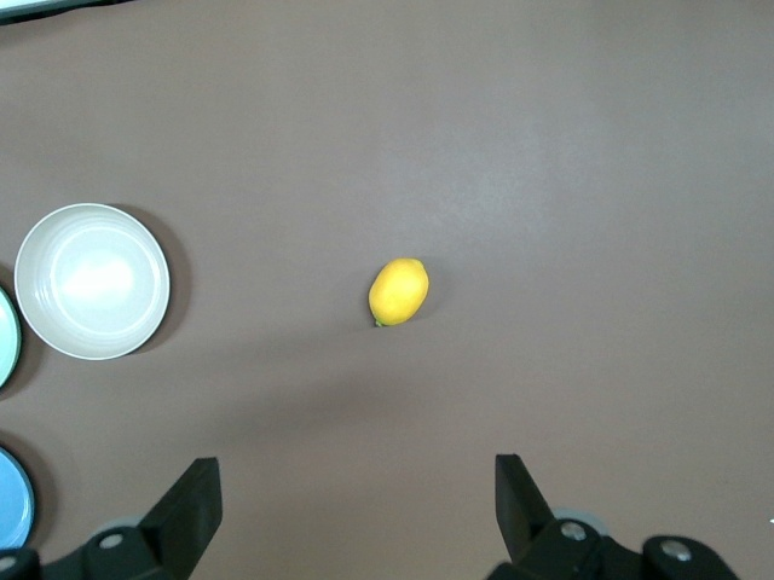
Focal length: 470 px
[request] Distance from the beige plate at x=93, y=279 to the lemon at x=399, y=293?
(A) 39.7 centimetres (B) 59.6 centimetres
[reply] A
[request] How wide is the lemon where the fingers would close on it?
(A) 16.7 centimetres (B) 7.7 centimetres (C) 36.3 centimetres (D) 3.6 centimetres
[reply] B
[request] Tell me the distance from the camera to the beige plate.
(A) 59.8 centimetres (B) 41.0 centimetres
[reply] A
